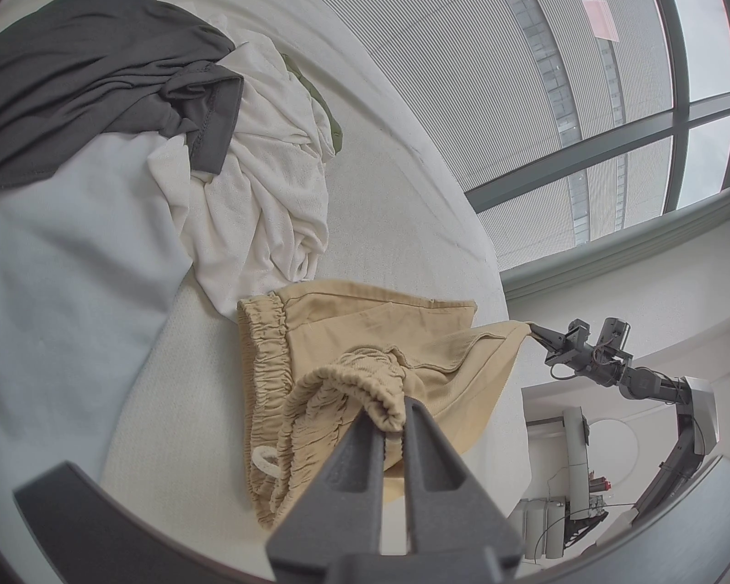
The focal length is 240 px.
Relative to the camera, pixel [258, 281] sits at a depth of 17 cm.
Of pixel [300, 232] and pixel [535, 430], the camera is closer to pixel [300, 232].
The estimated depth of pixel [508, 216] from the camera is 133 cm.
